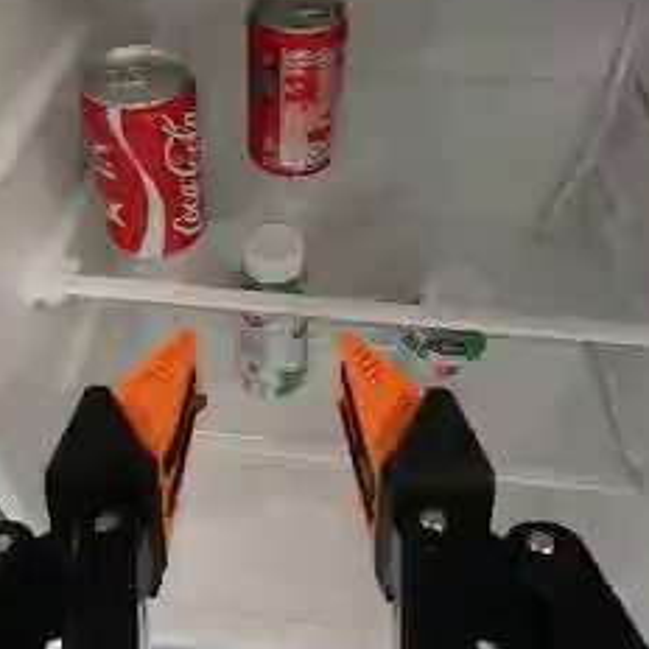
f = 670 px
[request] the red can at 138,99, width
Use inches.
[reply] Looks like 2.1 inches.
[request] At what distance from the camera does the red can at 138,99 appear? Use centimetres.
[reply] About 31.7 centimetres from the camera.
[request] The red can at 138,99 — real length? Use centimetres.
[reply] Looks like 11.4 centimetres.
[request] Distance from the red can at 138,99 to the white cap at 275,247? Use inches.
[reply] Around 5.6 inches, point to point.
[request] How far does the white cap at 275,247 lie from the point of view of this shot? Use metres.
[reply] 0.423 metres, roughly.
